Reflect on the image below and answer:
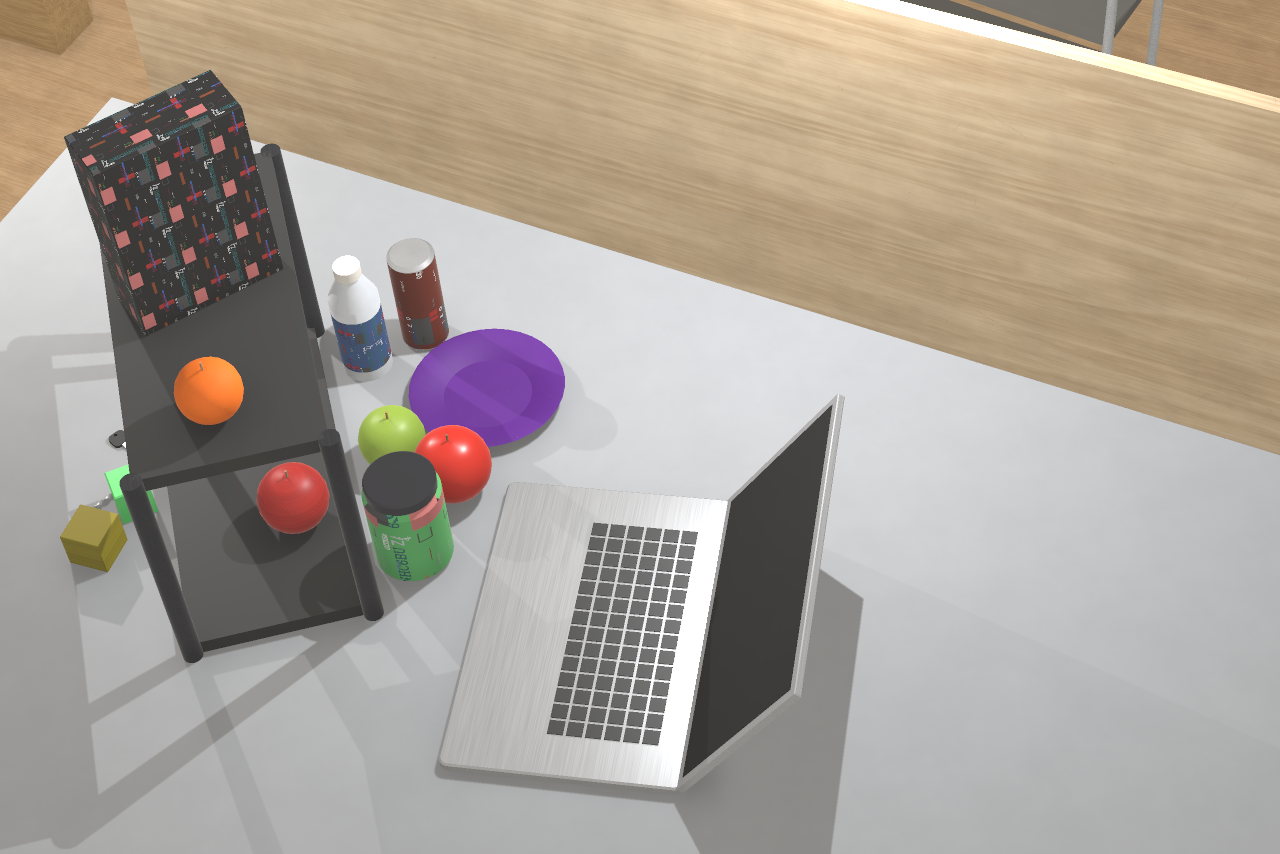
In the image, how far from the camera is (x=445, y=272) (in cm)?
279.2

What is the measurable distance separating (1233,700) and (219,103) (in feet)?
3.71

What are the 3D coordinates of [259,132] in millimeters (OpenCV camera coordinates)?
(-489, -378, 3087)

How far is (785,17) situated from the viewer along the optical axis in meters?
2.52

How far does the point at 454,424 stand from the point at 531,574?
0.756 feet

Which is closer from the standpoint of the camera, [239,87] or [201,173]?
[201,173]

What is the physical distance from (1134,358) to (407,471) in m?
0.82

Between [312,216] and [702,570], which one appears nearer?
[702,570]

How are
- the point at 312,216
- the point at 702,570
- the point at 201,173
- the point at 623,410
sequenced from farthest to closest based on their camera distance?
the point at 312,216 > the point at 623,410 > the point at 702,570 > the point at 201,173

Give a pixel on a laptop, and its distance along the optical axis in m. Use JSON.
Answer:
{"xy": [643, 625], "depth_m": 2.435}

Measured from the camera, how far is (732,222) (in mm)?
2796

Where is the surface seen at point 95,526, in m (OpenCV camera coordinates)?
(-0.571, 0.104, 2.522)

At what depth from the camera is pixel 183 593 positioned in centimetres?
249.3

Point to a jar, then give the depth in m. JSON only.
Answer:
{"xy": [407, 516], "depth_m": 2.422}

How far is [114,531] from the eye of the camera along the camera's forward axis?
2.53 m

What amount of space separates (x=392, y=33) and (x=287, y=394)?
677 mm

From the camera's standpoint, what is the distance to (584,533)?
2516 mm

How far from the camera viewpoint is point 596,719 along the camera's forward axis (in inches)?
93.10

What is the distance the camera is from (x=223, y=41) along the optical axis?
2982 mm
